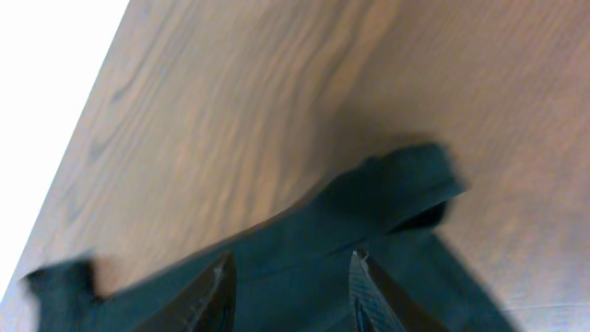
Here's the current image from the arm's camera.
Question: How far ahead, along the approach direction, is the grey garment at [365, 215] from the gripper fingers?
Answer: approx. 88 mm

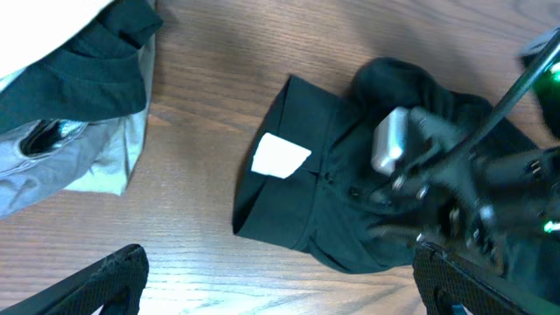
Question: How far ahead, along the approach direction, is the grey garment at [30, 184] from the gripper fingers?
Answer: approx. 108 mm

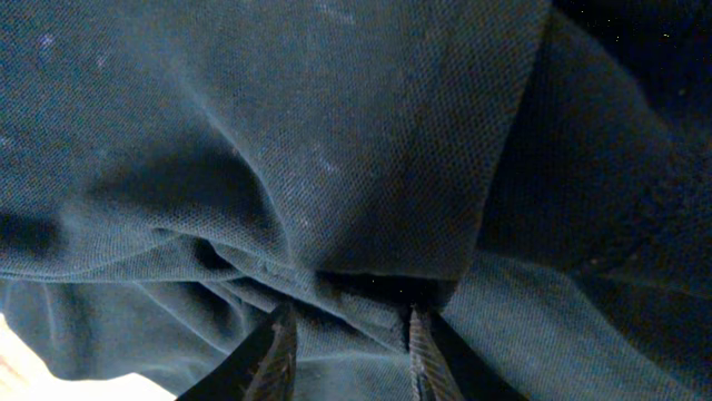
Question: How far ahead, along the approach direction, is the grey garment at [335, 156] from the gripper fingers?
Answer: approx. 5 mm

